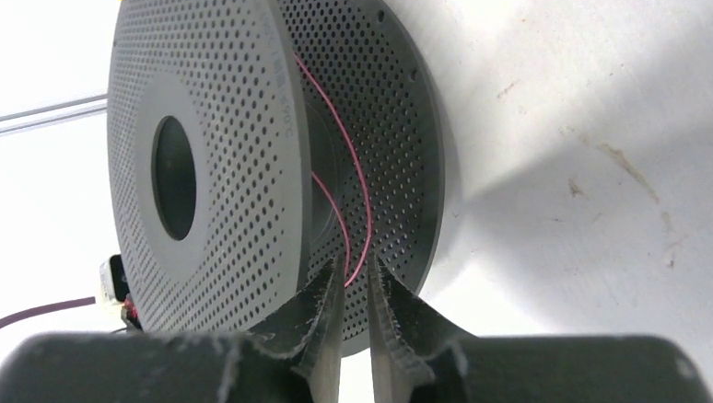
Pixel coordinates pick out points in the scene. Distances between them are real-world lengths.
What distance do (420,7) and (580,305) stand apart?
0.382 feet

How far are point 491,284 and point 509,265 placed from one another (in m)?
0.02

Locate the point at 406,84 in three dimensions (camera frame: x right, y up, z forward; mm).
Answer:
(20, 49, 162)

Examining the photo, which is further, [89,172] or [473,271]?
[89,172]

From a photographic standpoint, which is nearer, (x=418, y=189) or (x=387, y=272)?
(x=387, y=272)

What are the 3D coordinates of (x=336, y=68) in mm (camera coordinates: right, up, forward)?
(-10, 64, 189)

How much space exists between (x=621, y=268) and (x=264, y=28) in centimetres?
12.2

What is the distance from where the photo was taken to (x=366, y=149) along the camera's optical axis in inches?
7.41

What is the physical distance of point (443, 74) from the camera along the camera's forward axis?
0.14 metres

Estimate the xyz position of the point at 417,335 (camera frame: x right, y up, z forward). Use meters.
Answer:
(0.011, -0.024, 0.071)

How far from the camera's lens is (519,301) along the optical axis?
150mm

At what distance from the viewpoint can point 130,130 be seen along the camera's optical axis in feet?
0.64

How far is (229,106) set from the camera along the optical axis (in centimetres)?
12.8

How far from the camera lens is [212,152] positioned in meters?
0.14

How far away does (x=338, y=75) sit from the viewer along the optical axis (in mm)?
190

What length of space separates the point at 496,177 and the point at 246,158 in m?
0.09

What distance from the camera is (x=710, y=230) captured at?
0.289 ft

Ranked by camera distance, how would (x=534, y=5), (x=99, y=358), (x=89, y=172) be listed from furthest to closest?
(x=89, y=172)
(x=534, y=5)
(x=99, y=358)

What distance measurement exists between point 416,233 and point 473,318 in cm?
4.8

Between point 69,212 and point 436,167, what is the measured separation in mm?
709

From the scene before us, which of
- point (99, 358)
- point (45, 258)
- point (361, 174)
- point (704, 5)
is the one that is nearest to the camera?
point (99, 358)

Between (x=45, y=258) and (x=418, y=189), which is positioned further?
(x=45, y=258)

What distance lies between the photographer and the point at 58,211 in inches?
25.38
